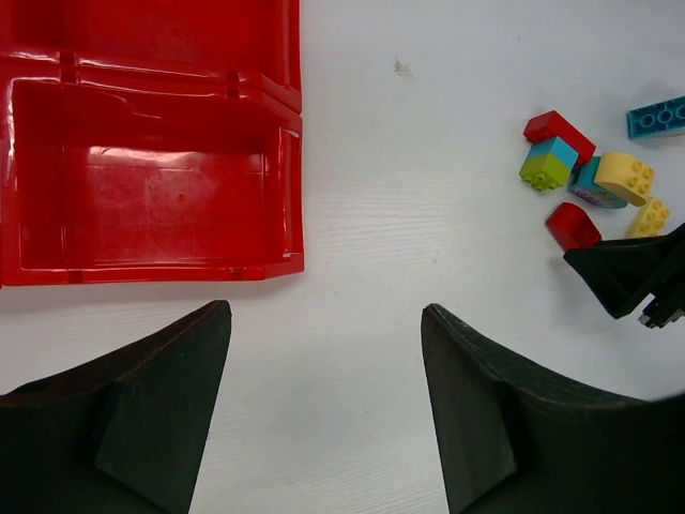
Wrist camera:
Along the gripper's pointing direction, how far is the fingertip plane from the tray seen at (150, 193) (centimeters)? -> About 15.3 centimeters.
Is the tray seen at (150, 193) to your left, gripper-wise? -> Yep.
